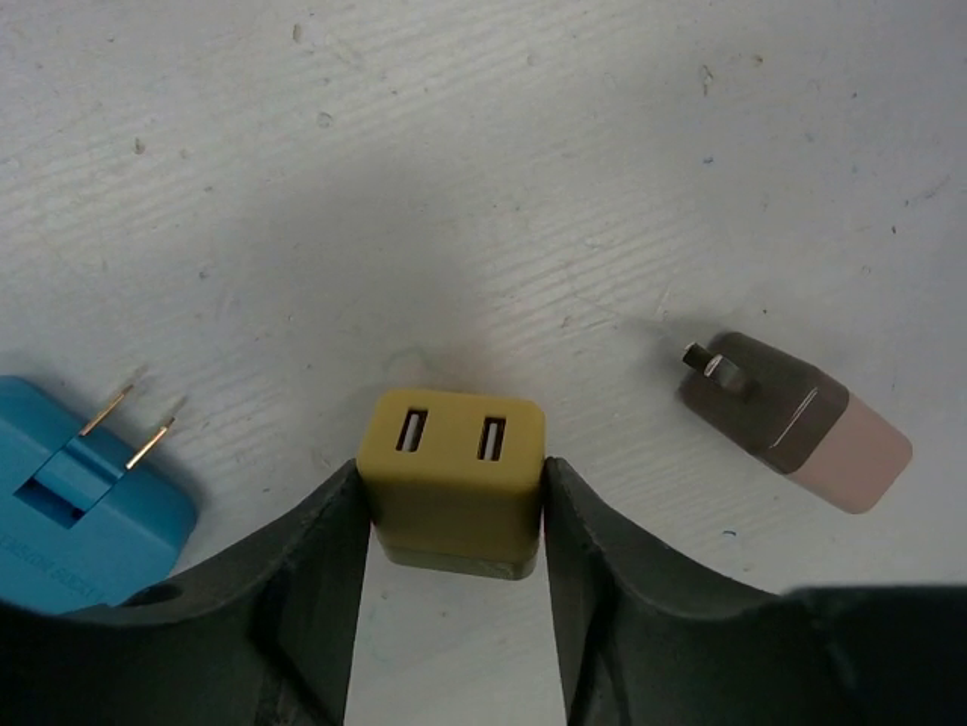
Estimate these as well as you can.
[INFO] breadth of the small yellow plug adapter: 40 mm.
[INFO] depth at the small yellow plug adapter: 130 mm.
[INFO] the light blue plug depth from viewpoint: 143 mm.
